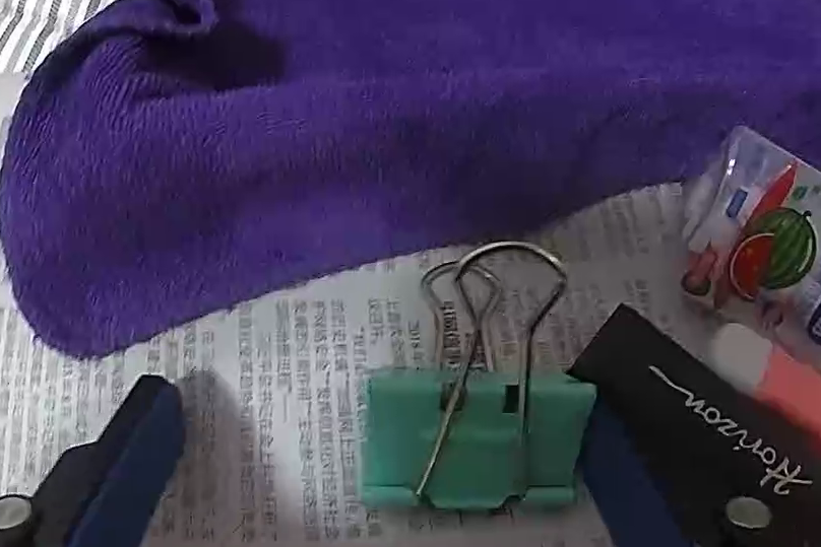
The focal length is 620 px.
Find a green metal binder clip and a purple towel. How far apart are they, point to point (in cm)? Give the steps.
Green metal binder clip: pixel (463, 436), depth ≈ 10.5 cm
Purple towel: pixel (413, 14), depth ≈ 17.9 cm
Difference across the image ≈ 10.0 cm
Depth difference = 17.9 − 10.5 = 7.4 cm
Straight-line distance = √(difference across the image² + depth difference²) = √(10.0² + 7.4²) = 12.4 cm
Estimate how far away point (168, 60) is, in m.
0.124
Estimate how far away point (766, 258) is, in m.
0.116
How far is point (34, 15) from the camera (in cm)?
18.7
